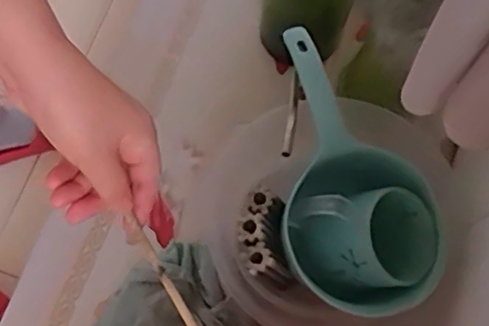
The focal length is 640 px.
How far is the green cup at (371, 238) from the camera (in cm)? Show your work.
Edge pixels: (288, 237), (437, 237)
Actual size ≈ 12.9 cm
Apparent size = 437 - 288 = 149 px
Depth = focal length · actual size / apparent size = 640 · 12.9 / 149 = 55.4 cm
